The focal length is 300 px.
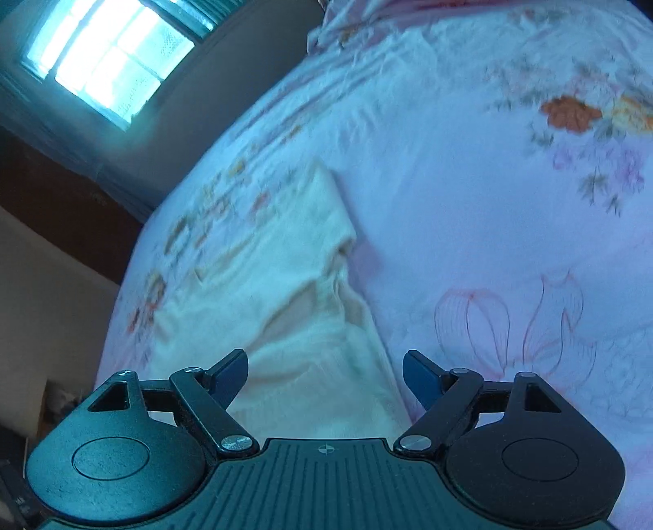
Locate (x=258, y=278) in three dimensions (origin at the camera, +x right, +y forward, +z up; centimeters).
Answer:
(-7.5, 34.0, 0.4)

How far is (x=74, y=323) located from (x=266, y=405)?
2.719m

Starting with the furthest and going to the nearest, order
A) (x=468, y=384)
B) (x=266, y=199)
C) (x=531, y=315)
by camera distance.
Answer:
(x=266, y=199) → (x=531, y=315) → (x=468, y=384)

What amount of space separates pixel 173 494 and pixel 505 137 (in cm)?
30.3

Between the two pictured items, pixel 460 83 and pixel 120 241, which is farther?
pixel 120 241

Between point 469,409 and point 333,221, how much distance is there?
0.229 meters

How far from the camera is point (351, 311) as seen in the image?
0.232 m

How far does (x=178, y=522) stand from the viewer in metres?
0.032

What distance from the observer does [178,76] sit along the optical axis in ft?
4.646

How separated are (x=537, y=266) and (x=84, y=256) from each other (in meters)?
3.074

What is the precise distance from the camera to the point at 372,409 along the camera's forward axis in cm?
18.5

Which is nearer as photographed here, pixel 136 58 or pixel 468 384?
pixel 468 384

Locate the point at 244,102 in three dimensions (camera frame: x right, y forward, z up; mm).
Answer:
(-502, 1610, 1116)

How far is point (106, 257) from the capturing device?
7.244 feet

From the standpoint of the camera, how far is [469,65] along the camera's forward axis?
11.58 inches

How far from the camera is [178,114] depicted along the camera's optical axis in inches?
62.32

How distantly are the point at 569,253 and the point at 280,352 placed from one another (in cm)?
23.7

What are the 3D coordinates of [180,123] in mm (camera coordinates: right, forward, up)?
(-942, 1620, 1028)

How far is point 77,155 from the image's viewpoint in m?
1.414

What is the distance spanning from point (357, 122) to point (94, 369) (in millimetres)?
2661

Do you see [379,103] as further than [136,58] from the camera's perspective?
No

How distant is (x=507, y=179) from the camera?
0.195 m

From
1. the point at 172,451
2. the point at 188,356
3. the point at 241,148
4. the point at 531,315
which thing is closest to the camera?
the point at 172,451
